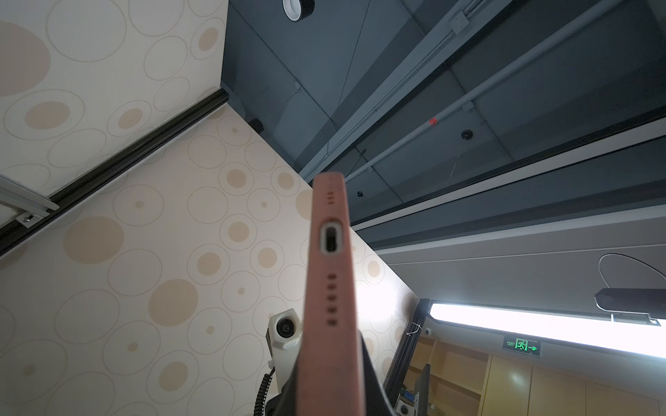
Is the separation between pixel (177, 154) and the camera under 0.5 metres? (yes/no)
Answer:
No.
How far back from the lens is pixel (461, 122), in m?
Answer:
Estimated at 2.381 metres.
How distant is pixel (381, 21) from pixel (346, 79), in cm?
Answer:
Best guess: 66.0 centimetres.
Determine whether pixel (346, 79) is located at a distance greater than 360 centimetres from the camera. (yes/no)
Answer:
No.
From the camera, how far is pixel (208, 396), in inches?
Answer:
Maybe 22.6 inches.
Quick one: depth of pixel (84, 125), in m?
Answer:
Roughly 0.455 metres.
